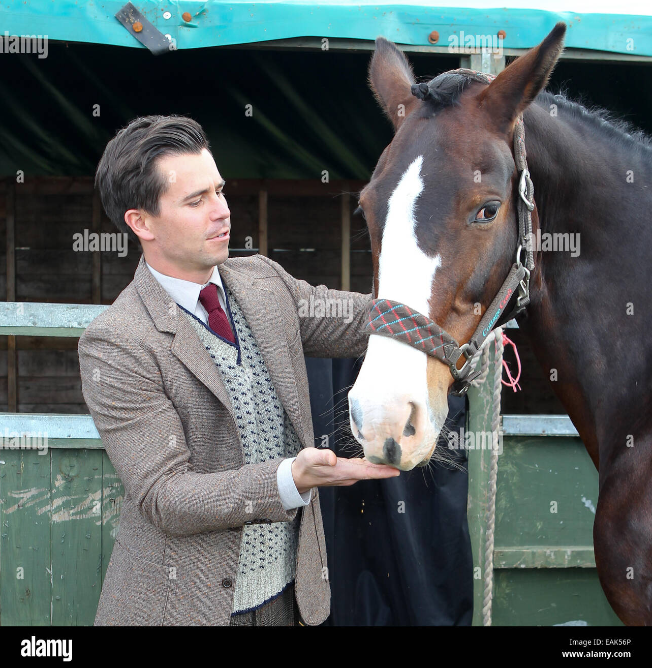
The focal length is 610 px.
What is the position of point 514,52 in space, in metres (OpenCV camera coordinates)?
(0.75, -1.12, 2.40)

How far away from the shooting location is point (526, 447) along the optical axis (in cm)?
281

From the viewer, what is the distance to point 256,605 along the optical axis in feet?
5.42

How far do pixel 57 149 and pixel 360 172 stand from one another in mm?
2206

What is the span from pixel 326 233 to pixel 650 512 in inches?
196

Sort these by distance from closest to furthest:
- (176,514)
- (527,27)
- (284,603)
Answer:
(176,514), (284,603), (527,27)

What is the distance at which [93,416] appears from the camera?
1.60 m

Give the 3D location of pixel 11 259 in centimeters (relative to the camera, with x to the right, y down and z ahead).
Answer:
(-312, -75, 602)

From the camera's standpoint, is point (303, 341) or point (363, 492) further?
point (363, 492)

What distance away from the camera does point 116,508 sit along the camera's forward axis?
104 inches

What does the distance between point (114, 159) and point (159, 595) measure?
1.17 m

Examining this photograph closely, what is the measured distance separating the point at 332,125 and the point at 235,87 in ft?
2.34

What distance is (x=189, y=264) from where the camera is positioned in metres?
1.69

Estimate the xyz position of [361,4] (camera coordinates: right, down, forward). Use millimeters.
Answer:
(135, -1269, 2332)

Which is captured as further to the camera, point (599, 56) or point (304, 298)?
point (599, 56)

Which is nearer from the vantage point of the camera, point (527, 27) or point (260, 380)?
point (260, 380)

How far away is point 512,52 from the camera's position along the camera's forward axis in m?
2.41

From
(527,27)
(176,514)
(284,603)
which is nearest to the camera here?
(176,514)

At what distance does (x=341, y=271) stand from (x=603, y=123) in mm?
4491

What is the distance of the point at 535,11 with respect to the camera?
2.34 metres

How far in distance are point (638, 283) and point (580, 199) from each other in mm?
277

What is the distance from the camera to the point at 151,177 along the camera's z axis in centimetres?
162

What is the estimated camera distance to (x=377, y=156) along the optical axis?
14.3 ft
